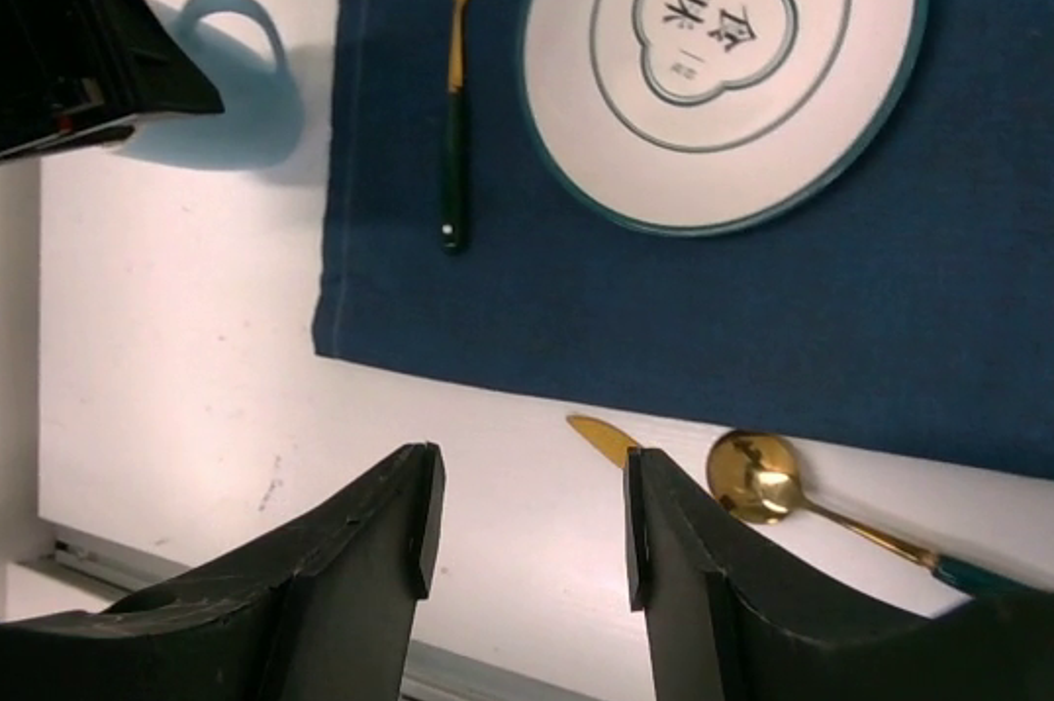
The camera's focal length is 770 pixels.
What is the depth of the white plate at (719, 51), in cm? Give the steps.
Actual span ~ 17.5 cm
Edges: (524, 69), (910, 69)
Apparent span = 910 - 524 = 386 px
Depth = focal length * actual span / apparent span = 770 * 17.5 / 386 = 34.9 cm
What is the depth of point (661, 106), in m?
0.353
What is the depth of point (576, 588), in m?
0.388
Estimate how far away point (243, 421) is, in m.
0.498
